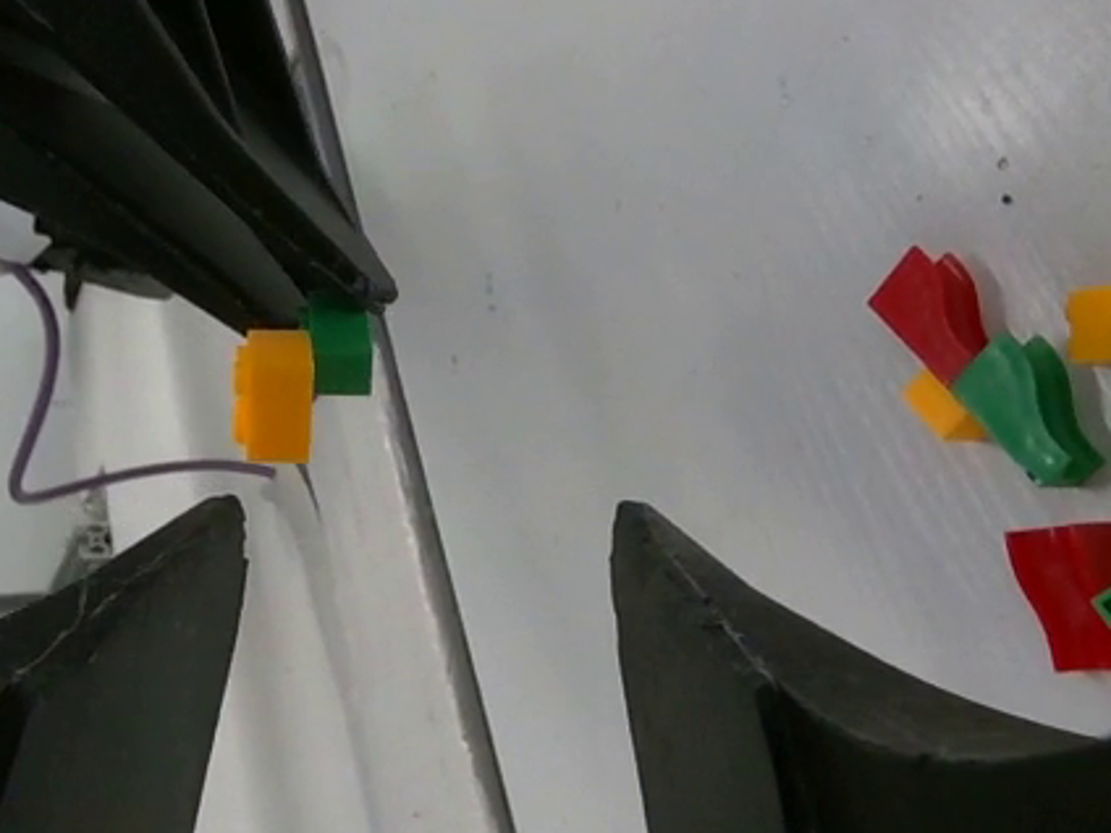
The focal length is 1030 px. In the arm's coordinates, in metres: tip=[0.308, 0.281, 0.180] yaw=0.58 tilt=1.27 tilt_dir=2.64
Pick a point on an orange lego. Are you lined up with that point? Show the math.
Orange lego: at (273, 362)
Going straight down, the gripper lands at: (1036, 527)
Error right in the picture ≈ -0.010 m
Error up in the picture ≈ 0.023 m
Picture right, in the arm's axes = (cos(yaw), sin(yaw)) = (cos(0.58), sin(0.58)) = (0.836, 0.548)
Picture up, in the arm's axes = (-sin(yaw), cos(yaw)) = (-0.548, 0.836)
Move = error right × picture right + error up × picture up = -0.010 × (0.836, 0.548) + 0.023 × (-0.548, 0.836) = (-0.021, 0.014) m
Target = tip + move = (0.308, 0.281) + (-0.021, 0.014) = (0.287, 0.295) m
Length of the move = √((-0.021)² + 0.014²) = 0.025 m
Lined up (within 0.02 m)? 0.025 ≥ 0.02, so no
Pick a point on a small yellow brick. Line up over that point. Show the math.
Small yellow brick: at (931, 399)
Going straight down, the gripper lands at: (1036, 527)
Error right in the picture ≈ -0.016 m
Error up in the picture ≈ 0.031 m
Picture right, in the arm's axes = (cos(yaw), sin(yaw)) = (cos(0.58), sin(0.58)) = (0.836, 0.548)
Picture up, in the arm's axes = (-sin(yaw), cos(yaw)) = (-0.548, 0.836)
Move = error right × picture right + error up × picture up = -0.016 × (0.836, 0.548) + 0.031 × (-0.548, 0.836) = (-0.030, 0.017) m
Target = tip + move = (0.308, 0.281) + (-0.030, 0.017) = (0.278, 0.298) m
Length of the move = √((-0.030)² + 0.017²) = 0.034 m
Already lined up (within 0.02 m)? 0.034 ≥ 0.02, so no
